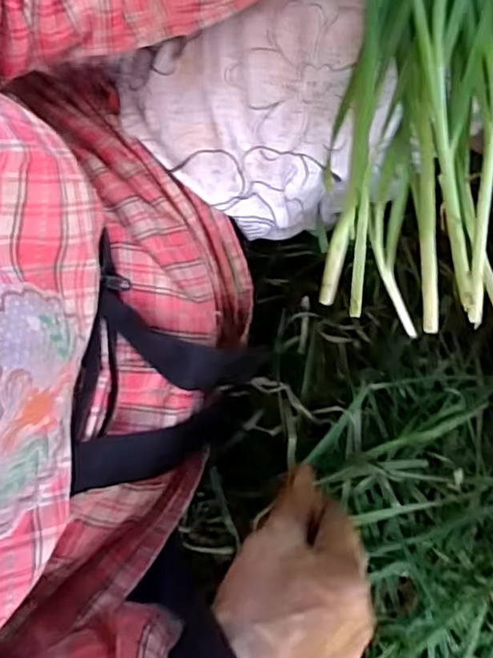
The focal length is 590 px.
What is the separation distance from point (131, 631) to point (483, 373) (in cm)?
39.0

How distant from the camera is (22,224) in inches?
10.00

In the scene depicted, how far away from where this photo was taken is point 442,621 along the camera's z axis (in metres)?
0.53

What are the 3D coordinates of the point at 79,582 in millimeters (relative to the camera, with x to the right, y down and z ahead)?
(-101, 143, 405)

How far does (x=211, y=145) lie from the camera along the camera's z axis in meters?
0.37

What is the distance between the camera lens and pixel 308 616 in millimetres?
314

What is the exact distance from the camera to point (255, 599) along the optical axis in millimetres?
319

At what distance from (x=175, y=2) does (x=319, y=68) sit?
3.73 inches

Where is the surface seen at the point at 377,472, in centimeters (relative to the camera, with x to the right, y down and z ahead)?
(11.0, 10.8, 53.4)

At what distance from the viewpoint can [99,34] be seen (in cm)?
29.8

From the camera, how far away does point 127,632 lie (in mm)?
320

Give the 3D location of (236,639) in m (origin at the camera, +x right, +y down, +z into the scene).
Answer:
(-0.004, 0.133, 0.309)

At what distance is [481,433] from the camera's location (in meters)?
0.55

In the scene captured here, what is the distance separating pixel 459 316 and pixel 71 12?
0.46 m

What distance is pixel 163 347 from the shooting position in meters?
0.35

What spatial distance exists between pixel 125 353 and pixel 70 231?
0.09 m

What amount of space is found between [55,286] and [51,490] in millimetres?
93
